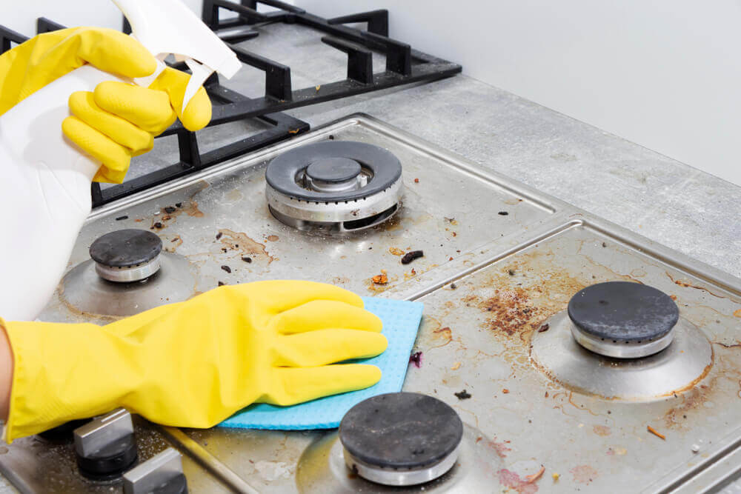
(1) Could you check which is nearer to the camera, the black burner cap near [326, 152] or the blue cleaning cloth near [341, 404]?
Solution: The blue cleaning cloth
(2) Depth estimate for the gas burner near [622, 344], please. Use centimeters.
Solution: 86.7 cm
(3) What's the distance from my viewpoint to the spot at pixel [138, 341]? Use centimeters.
Solution: 84.1 cm
(4) Compute the depth of the burner cap near [333, 185] in camera coordinates. Use centimeters.
Solution: 107.2 cm
(5) Find which of the spot at pixel [152, 420] and the spot at pixel [686, 108] lies farther from the camera.
Solution: The spot at pixel [686, 108]
